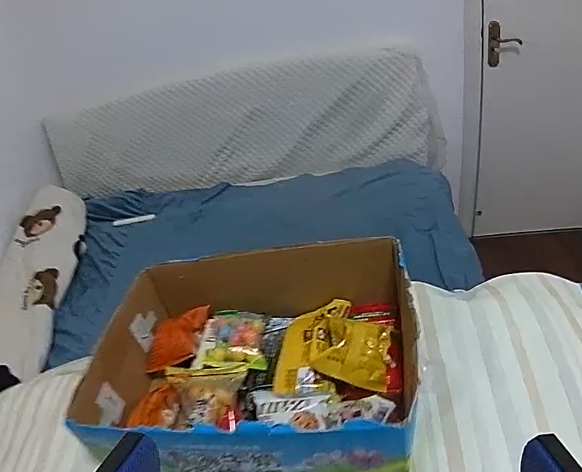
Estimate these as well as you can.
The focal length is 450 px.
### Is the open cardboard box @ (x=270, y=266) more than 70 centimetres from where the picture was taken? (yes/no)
No

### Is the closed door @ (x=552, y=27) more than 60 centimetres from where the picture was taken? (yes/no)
Yes

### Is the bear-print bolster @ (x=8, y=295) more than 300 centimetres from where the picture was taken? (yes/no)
No

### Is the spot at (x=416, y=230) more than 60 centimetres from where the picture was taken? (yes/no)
Yes

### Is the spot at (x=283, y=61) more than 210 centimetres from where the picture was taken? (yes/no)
No

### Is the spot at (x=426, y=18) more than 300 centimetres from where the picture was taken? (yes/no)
No

